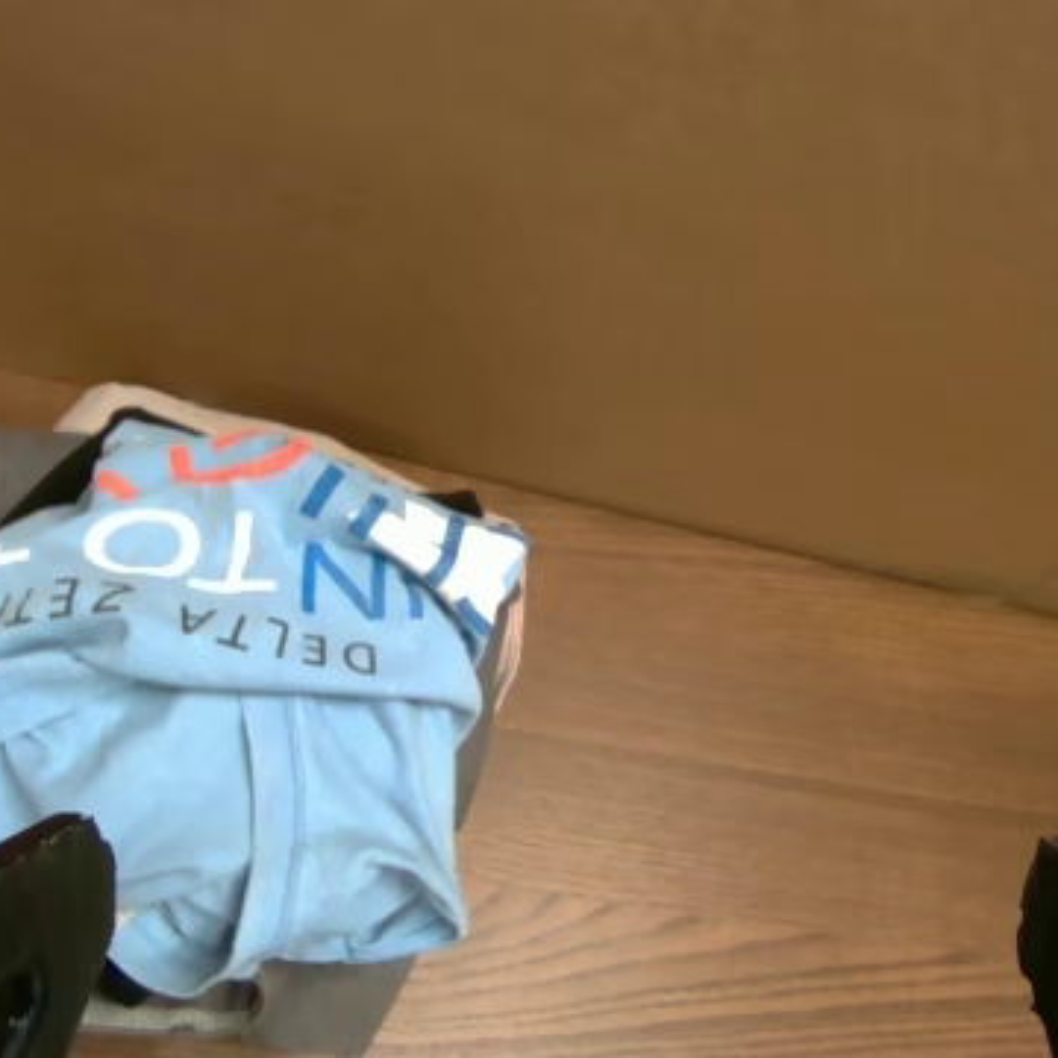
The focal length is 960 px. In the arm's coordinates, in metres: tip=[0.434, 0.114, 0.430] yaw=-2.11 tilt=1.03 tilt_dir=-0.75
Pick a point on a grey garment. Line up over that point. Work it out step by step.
Grey garment: pixel (324, 1009)
Spot straight below the gripper: (271, 1044)
Gap right in the picture ≈ 0.016 m
Gap up in the picture ≈ 0.012 m
Picture right, in the arm's axes = (cos(yaw), sin(yaw)) = (cos(-2.11), sin(-2.11)) = (-0.513, -0.858)
Picture up, in the arm's axes = (-sin(yaw), cos(yaw)) = (0.858, -0.513)
Move = gap right · picture right + gap up · picture up = 0.016 · (-0.513, -0.858) + 0.012 · (0.858, -0.513) = (0.002, -0.020) m
New position = tip + move = (0.434, 0.114) + (0.002, -0.020) = (0.436, 0.094) m
Length of the move = √(0.002² + (-0.020)²) = 0.02010 m
Lined up before moving (within 0.02 m)? 0.02010 ≥ 0.02, so no
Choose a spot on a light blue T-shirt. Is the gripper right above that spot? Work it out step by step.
Light blue T-shirt: pixel (174, 665)
Spot straight below the gripper: (271, 1044)
Gap right in the picture ≈ -0.062 m
Gap up in the picture ≈ 0.106 m
Picture right, in the arm's axes = (cos(yaw), sin(yaw)) = (cos(-2.11), sin(-2.11)) = (-0.513, -0.858)
Picture up, in the arm's axes = (-sin(yaw), cos(yaw)) = (0.858, -0.513)
Move = gap right · picture right + gap up · picture up = -0.062 · (-0.513, -0.858) + 0.106 · (0.858, -0.513) = (0.123, -0.001) m
New position = tip + move = (0.434, 0.114) + (0.123, -0.001) = (0.557, 0.113) m
Length of the move = √(0.123² + (-0.001)²) = 0.123 m
Lined up (within 0.02 m)? 0.123 ≥ 0.02, so no
